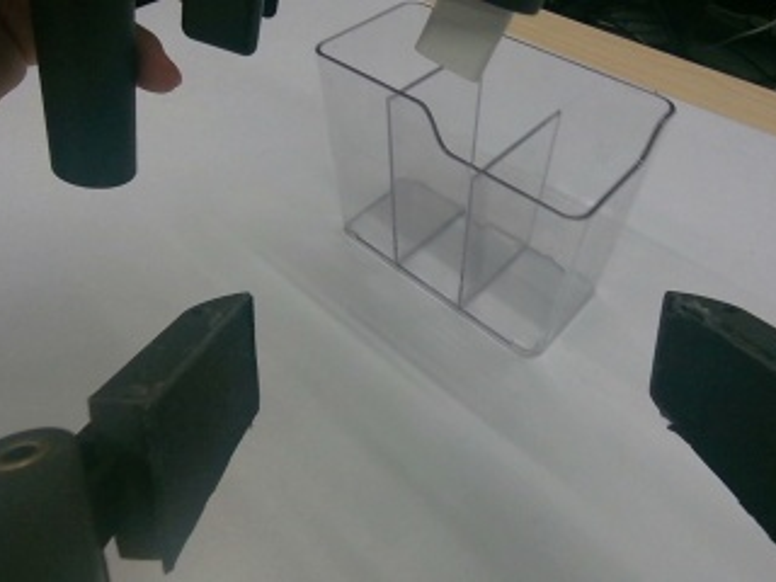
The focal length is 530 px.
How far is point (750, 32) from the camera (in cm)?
137.8
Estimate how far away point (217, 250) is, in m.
0.28
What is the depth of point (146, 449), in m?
0.06
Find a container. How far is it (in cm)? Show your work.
Position in the image: (534, 134)
Edge pixels: (409, 274), (512, 39)
Size in the image = √((512 - 409)² + (274 - 39)²) = 257 px
True size ≈ 11.4 cm
Distance from the camera = focal length · true size / size in the image = 530 · 11.4 / 257 = 23.5 cm
